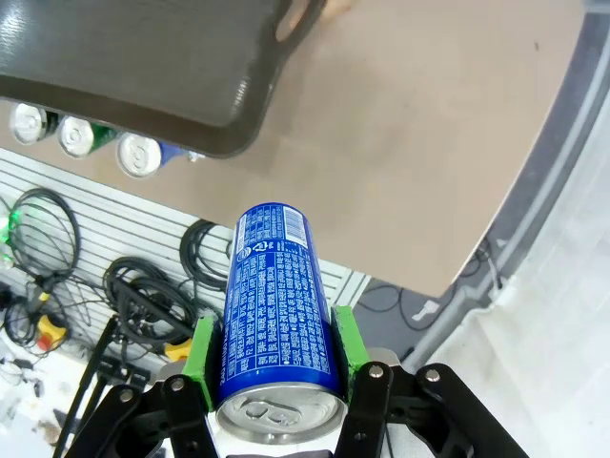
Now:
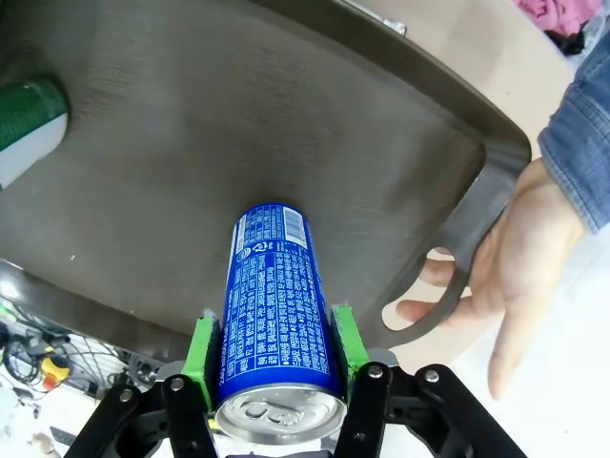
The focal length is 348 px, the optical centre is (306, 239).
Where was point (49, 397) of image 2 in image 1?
[46, 364]
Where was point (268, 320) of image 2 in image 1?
moved
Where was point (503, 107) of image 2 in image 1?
out of view
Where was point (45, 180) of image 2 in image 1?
out of view
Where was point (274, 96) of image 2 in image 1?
out of view
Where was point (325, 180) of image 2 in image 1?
out of view
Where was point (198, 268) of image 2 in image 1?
[121, 24]
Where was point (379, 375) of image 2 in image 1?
on the gripper
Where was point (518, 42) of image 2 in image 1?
out of view
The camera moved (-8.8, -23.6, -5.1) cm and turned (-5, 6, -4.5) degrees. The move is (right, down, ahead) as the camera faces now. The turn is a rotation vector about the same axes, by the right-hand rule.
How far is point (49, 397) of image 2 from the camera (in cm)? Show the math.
In image 1: (46, 364)
Lens distortion: too large to triangulate
Depth ≈ 78.5 cm
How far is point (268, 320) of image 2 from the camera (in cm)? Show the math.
In image 1: it moved, so can't triangulate
Depth ≈ 12.5 cm
